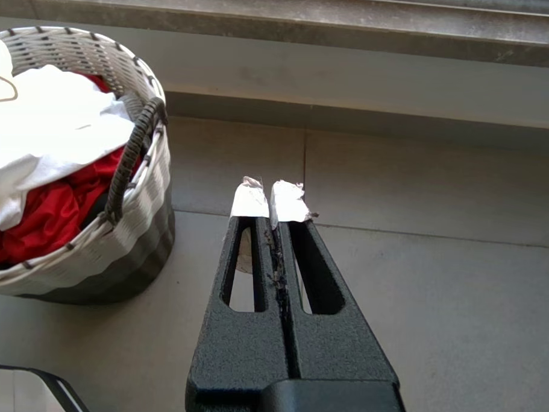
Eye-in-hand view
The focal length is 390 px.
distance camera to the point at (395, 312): 72.6 centimetres
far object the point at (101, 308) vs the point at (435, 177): The point at (435, 177)
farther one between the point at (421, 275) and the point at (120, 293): The point at (421, 275)
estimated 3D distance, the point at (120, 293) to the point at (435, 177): 67.2 centimetres
